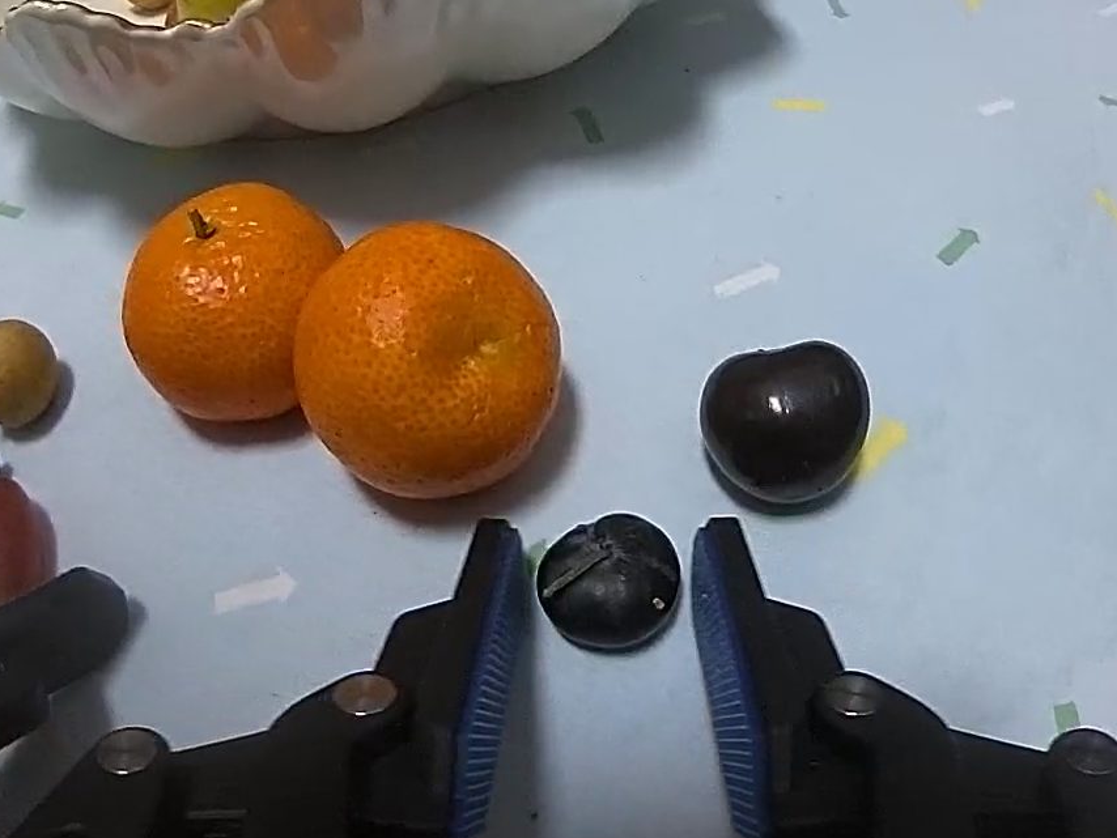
To place the dark cherry at the white scalloped bowl at (x=595, y=1), would a person move it down or up in the picture?
Answer: Up
Judging by the photo, is the white scalloped bowl at (x=595, y=1) more to the left or more to the right than the cloth at (x=1053, y=211)?
Answer: Left
Tell me: right or left, which way does the dark cherry have to move to be centred across the width of the photo?
Answer: Left
If the robot picked up the dark cherry and set it down at the cloth at (x=1053, y=211), would the object move farther from the camera or closer to the camera?
Answer: Farther
The cloth at (x=1053, y=211) remains still. In the picture, must the small dark fruit at (x=608, y=579) travel down or up to get to it?
Answer: Up
The small dark fruit at (x=608, y=579) stays put; to reach it, must the cloth at (x=1053, y=211) move farther from the camera or closer to it?
Answer: Closer
